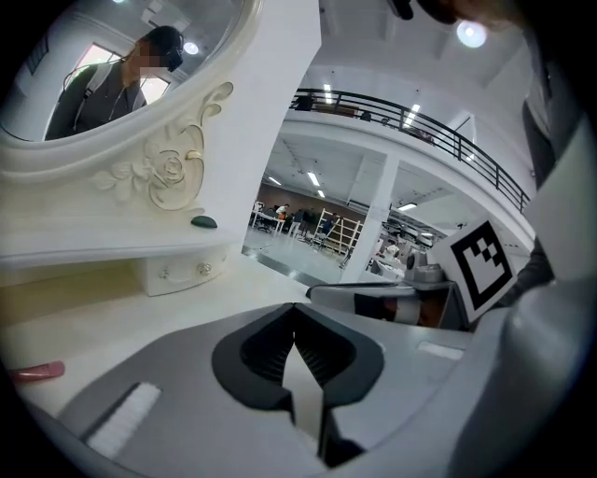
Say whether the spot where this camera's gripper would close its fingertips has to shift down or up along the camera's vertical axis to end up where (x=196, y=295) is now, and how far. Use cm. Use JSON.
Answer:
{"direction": "down", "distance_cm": 4.5}

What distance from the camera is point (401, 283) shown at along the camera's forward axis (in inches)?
4.98

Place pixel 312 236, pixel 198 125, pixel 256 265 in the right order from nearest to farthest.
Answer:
pixel 198 125 → pixel 256 265 → pixel 312 236

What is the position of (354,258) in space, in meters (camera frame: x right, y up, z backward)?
(1.000, -0.352, -2.243)

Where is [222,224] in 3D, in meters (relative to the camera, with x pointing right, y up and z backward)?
(-0.232, 0.041, -0.425)

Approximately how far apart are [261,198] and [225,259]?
16.761ft

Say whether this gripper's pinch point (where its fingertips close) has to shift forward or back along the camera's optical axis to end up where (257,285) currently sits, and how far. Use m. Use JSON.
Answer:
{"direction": "forward", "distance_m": 0.193}

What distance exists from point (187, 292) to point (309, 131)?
284.0 centimetres

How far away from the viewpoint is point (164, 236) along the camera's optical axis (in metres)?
0.164

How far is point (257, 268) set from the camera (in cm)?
38.5

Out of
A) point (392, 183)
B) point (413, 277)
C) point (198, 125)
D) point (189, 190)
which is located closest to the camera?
point (413, 277)

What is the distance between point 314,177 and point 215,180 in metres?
4.311

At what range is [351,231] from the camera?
14.309 ft

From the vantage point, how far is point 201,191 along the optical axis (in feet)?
0.940

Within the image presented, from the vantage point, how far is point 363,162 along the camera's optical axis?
103.22 inches

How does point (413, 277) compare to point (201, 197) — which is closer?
point (413, 277)

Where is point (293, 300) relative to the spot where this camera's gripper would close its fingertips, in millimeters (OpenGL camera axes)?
(-10, -84, -182)

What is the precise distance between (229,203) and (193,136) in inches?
9.17

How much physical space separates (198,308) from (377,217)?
2.352m

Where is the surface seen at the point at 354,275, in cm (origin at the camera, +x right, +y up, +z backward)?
(102.7, -66.7, -227.3)

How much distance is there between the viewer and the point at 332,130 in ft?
6.641

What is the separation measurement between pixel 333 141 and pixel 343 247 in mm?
3251

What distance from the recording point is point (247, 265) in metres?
0.378

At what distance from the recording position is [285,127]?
230.6 centimetres

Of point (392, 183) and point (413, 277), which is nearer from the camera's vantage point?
point (413, 277)

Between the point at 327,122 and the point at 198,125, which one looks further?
the point at 327,122

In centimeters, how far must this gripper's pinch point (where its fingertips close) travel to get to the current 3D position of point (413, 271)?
11.4
